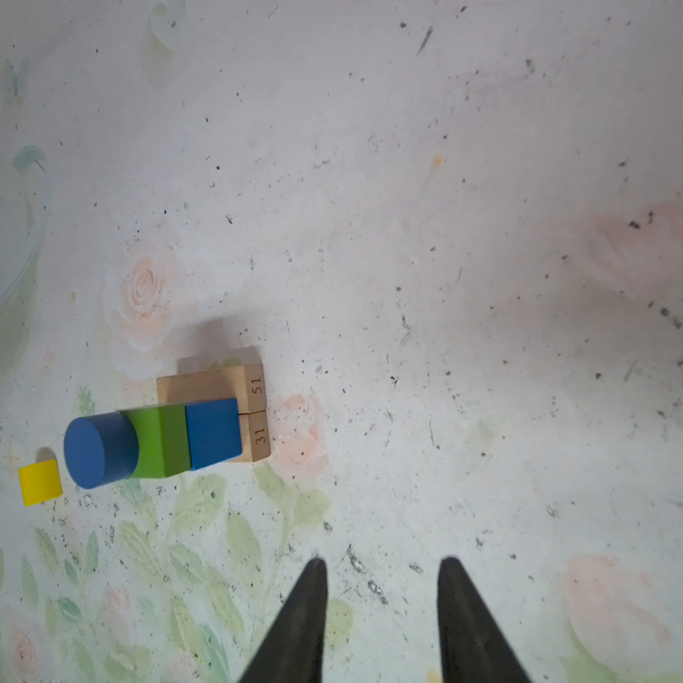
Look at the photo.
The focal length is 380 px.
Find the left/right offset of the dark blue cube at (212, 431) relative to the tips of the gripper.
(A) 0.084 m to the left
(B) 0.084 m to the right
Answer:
A
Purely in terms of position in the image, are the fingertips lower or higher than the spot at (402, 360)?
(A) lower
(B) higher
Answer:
A
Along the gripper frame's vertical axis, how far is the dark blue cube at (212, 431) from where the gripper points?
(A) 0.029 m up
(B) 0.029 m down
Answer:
B
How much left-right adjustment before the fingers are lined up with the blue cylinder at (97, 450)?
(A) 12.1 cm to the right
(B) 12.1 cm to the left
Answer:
B
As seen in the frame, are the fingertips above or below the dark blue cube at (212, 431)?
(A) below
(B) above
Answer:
A
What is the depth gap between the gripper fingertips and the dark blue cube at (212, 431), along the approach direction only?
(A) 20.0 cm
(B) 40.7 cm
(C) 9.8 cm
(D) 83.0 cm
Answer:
C
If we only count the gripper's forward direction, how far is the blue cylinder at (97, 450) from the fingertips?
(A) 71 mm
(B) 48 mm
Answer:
A
